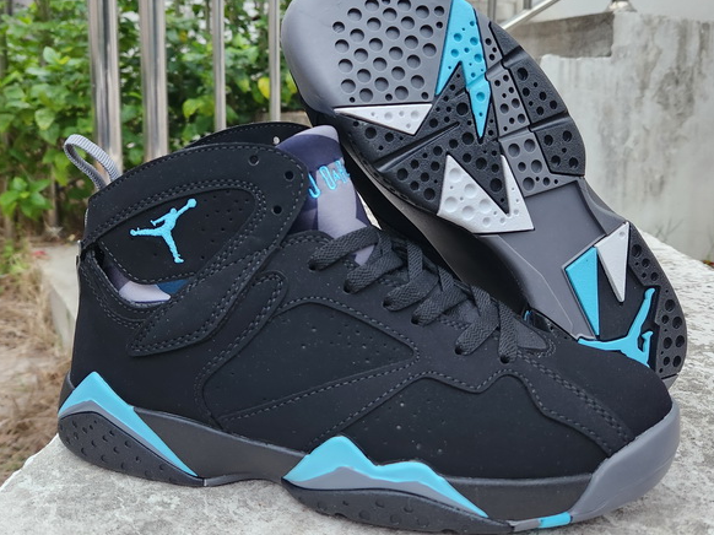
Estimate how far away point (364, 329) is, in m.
0.25
